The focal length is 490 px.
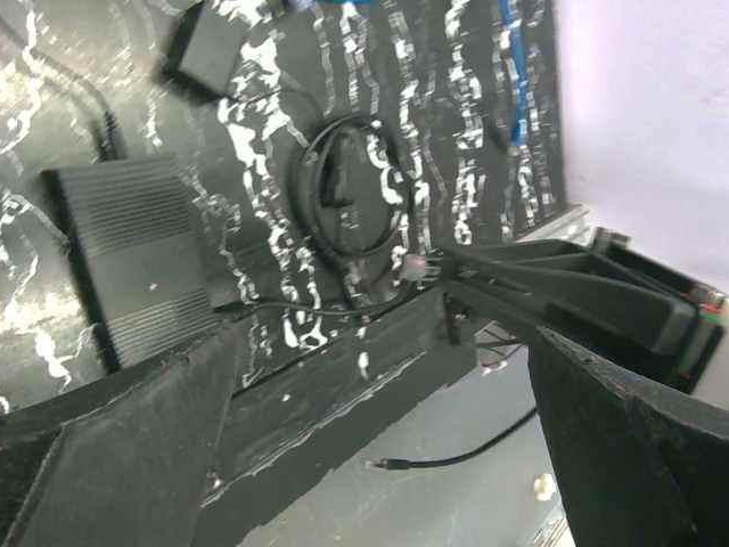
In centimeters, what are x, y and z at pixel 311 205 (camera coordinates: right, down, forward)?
(-4.4, -5.7, 41.7)

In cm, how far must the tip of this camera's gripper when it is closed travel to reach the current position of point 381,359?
35.7

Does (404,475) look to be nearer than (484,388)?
Yes

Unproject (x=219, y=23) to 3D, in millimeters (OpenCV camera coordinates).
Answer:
(-93, -161, 321)

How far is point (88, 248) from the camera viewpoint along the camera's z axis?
28.3cm

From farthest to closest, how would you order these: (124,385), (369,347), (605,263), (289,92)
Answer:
1. (369,347)
2. (289,92)
3. (605,263)
4. (124,385)

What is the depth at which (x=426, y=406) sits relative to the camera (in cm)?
55.8

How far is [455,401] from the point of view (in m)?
0.60

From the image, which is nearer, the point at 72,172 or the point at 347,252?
the point at 72,172

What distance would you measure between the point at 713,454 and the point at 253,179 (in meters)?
0.35

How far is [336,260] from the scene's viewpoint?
0.44 meters

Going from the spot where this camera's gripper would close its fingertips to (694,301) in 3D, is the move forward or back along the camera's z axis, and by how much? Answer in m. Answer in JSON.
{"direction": "forward", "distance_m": 0.046}

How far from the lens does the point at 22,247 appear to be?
0.28 meters

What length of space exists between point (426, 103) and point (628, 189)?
0.41 metres

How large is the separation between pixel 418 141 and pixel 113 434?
45.7cm

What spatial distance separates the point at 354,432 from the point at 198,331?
213 millimetres

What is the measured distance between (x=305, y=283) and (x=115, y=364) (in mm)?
163

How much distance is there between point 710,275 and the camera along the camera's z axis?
0.69m

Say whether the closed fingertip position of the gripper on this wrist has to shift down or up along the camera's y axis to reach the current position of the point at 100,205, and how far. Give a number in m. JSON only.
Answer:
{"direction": "up", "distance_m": 0.057}

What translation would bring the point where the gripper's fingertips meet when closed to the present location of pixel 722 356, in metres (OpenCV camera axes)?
(0.132, 0.013, 0.031)

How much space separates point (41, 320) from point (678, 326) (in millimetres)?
329

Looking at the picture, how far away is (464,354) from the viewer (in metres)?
0.60

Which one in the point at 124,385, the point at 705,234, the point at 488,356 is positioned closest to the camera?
the point at 124,385

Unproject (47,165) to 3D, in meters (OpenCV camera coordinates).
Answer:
(-0.180, -0.061, 0.287)

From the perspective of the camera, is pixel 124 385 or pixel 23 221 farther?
pixel 23 221

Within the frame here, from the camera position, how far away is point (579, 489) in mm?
109

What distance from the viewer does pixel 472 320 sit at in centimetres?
59.4
